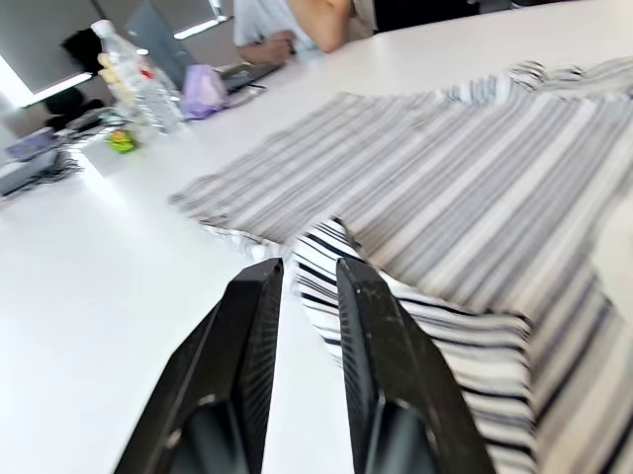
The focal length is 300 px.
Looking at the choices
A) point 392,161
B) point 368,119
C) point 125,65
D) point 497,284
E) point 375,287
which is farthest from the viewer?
point 125,65

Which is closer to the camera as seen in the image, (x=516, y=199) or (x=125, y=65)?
(x=516, y=199)

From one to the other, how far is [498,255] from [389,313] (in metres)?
0.138

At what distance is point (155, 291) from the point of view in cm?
24.4

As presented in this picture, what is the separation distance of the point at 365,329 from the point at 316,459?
9.6 cm

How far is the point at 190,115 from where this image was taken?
2.405 ft

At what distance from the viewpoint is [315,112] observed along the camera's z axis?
0.473 metres

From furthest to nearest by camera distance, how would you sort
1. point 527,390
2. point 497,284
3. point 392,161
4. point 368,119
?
1. point 368,119
2. point 392,161
3. point 497,284
4. point 527,390

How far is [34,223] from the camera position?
0.477 m

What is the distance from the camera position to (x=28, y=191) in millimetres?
668

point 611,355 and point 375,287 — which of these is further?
point 611,355

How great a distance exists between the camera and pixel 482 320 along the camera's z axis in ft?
0.449

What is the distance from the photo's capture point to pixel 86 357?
0.209 m

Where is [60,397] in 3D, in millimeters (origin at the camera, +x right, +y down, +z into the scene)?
(-164, 91, 189)

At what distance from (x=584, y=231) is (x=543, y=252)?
1.06 inches

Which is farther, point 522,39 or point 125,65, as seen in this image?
point 125,65

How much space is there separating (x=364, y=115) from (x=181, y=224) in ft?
0.881

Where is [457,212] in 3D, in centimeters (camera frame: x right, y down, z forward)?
(9.7, -2.9, 20.9)

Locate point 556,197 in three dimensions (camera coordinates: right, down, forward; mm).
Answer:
(153, -36, 193)

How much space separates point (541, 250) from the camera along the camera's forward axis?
166 millimetres

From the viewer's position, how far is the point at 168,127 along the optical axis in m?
0.702

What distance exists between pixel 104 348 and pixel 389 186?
25.1 cm

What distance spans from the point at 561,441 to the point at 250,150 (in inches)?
16.88
